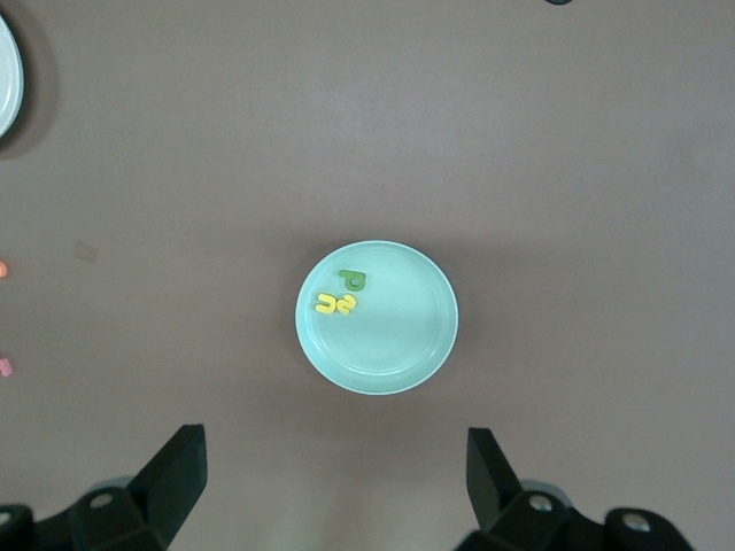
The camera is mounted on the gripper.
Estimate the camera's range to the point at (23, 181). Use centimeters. about 54.8 centimeters
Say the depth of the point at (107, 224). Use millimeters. about 557 millimeters
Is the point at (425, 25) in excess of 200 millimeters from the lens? yes
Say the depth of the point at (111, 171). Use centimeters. about 54.1 centimeters
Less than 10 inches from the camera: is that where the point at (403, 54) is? no
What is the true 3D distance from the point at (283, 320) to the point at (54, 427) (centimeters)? about 37.6 centimeters
